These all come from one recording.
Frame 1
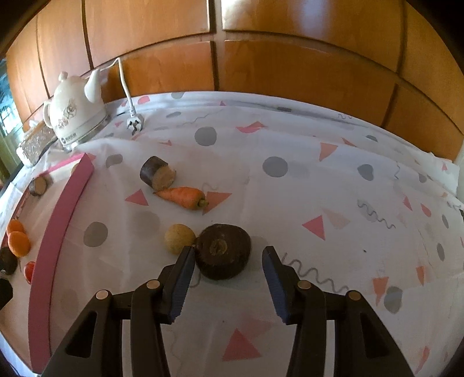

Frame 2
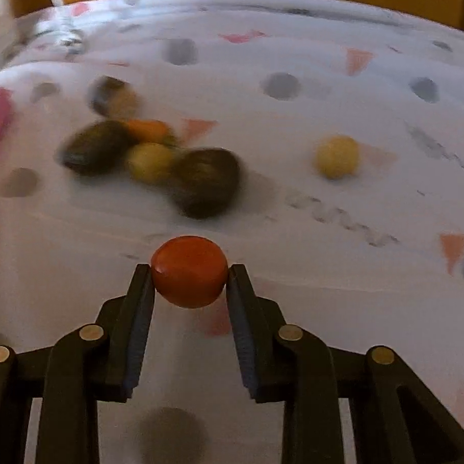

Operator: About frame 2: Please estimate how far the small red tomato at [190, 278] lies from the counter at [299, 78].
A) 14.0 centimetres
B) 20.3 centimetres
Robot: B
